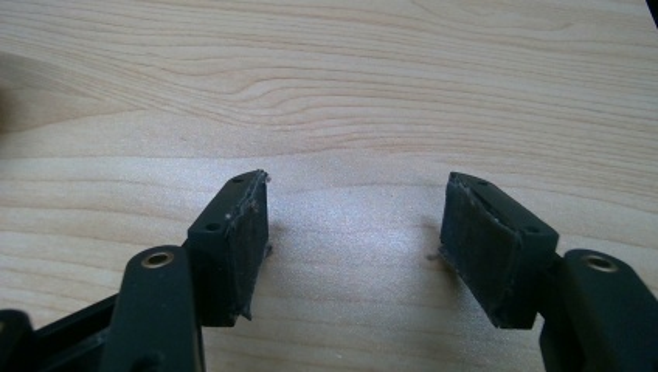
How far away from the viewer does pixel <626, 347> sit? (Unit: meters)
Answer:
approx. 0.046m
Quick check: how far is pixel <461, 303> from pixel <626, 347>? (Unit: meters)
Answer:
approx. 0.054m
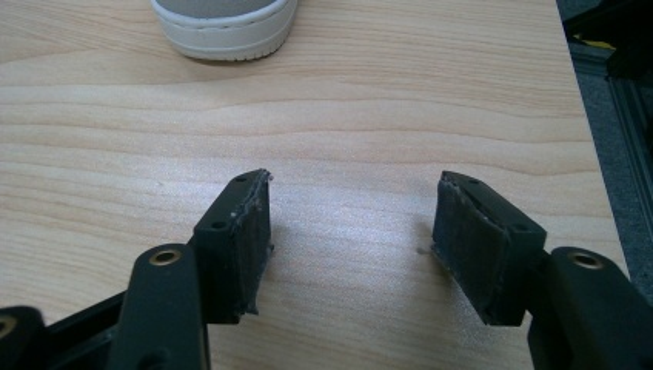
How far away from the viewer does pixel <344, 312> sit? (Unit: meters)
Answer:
approx. 0.098m
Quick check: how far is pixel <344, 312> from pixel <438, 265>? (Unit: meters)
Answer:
approx. 0.033m
